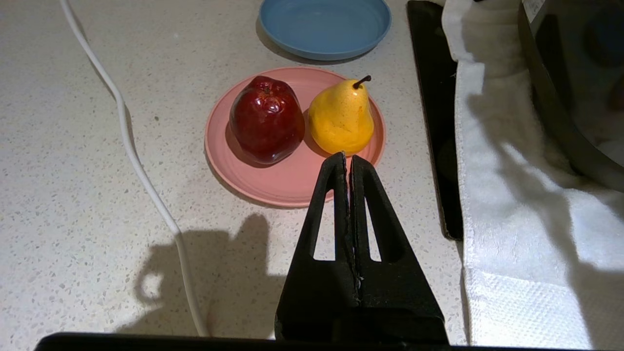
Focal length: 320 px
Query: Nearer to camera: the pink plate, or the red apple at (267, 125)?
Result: red apple
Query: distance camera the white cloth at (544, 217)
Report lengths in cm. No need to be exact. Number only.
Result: 32
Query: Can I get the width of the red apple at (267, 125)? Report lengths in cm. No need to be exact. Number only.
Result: 7
